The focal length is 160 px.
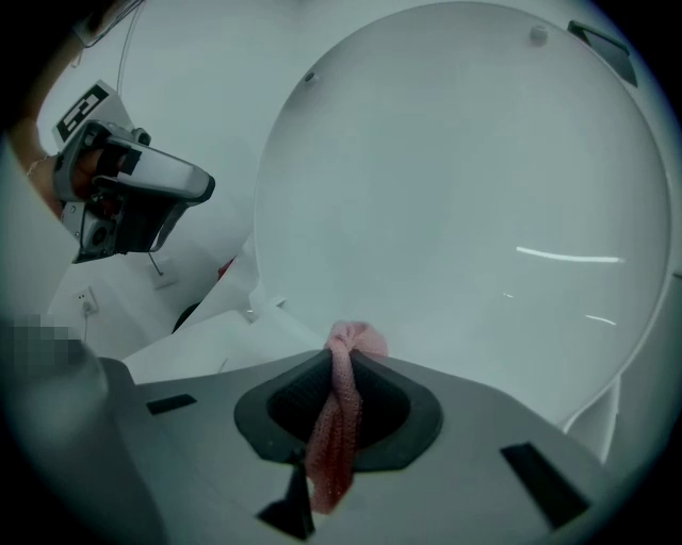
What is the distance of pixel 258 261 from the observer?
0.200 meters

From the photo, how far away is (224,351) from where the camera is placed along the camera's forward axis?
0.134 meters

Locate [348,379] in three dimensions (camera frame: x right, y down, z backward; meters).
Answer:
(0.005, 0.070, -0.091)

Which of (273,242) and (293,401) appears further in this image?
(273,242)

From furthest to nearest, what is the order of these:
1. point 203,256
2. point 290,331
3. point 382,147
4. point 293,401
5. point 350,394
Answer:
point 203,256 → point 290,331 → point 382,147 → point 350,394 → point 293,401

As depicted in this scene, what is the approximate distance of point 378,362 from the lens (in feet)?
0.277

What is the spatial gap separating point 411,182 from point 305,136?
133 mm

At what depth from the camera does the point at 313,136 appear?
0.143 meters

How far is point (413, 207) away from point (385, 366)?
0.105 meters

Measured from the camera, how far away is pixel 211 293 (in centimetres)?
18.3

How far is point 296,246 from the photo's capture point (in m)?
0.170

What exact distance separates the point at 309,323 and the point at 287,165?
18.0cm

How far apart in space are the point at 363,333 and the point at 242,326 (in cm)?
14.3

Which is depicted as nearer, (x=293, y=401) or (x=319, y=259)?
(x=293, y=401)

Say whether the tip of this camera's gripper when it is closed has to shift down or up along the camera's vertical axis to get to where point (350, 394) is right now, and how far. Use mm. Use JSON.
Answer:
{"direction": "down", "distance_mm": 25}

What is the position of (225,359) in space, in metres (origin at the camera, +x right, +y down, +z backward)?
(-0.113, 0.088, -0.128)

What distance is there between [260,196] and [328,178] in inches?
3.88

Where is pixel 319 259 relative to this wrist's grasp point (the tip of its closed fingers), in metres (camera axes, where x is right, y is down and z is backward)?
(-0.014, -0.064, -0.052)

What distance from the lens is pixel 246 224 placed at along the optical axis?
61.4cm

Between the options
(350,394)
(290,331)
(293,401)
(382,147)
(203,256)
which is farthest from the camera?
(203,256)

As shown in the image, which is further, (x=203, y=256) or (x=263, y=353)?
(x=203, y=256)

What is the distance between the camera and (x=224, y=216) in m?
0.541

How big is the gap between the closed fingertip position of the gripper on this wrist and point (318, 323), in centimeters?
5.5

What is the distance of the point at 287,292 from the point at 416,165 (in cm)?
17.8

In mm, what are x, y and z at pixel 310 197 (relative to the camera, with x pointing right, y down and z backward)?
(-30, -75, -155)

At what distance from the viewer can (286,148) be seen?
0.525ft

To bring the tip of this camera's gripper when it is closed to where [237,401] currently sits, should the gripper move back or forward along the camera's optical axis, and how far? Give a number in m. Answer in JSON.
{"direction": "back", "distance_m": 0.063}
